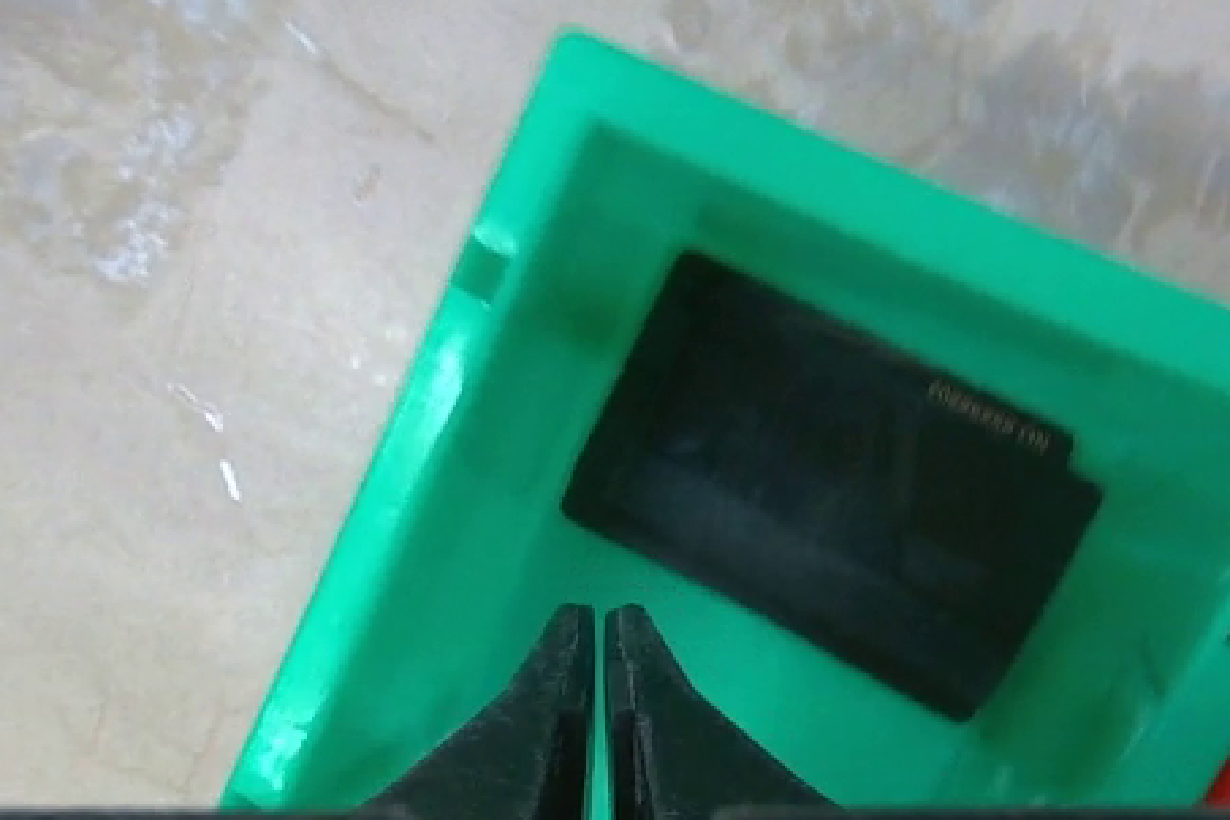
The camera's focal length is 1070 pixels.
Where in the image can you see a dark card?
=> column 834, row 487
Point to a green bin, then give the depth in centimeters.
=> column 433, row 487, 15.2cm
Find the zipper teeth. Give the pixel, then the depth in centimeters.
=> I can't see the zipper teeth here.
